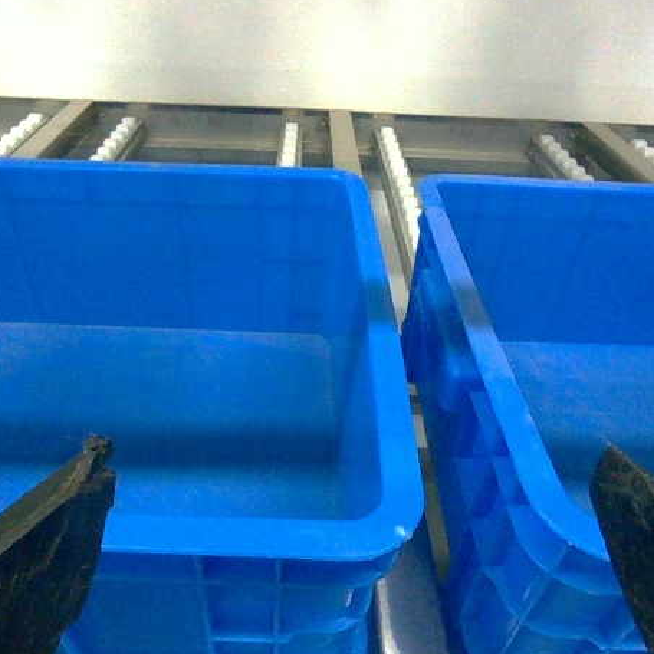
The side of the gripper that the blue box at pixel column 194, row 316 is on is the left.
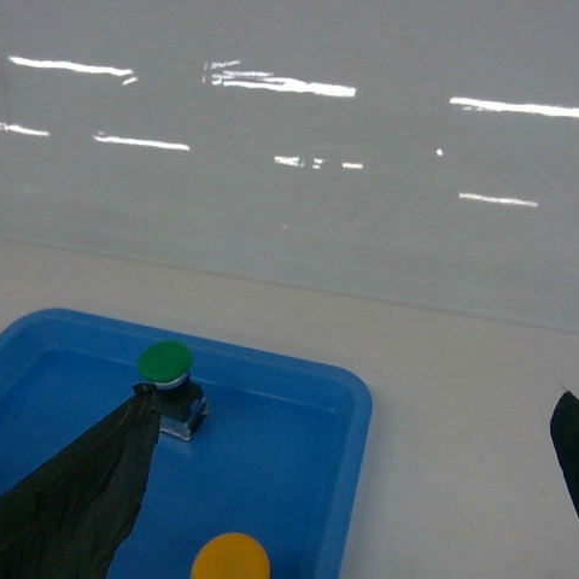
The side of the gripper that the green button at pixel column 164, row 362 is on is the left.
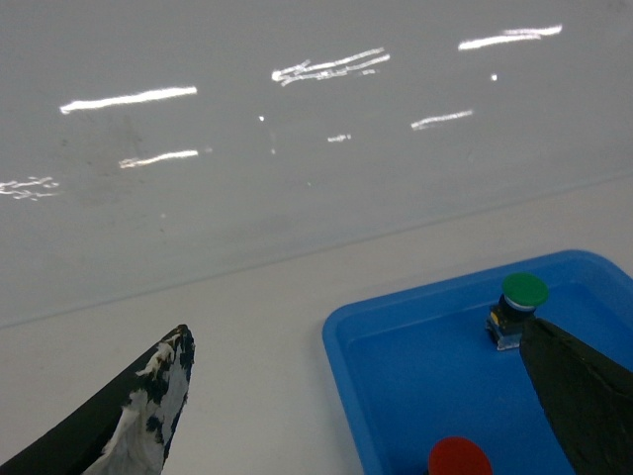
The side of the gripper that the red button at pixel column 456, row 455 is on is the right.
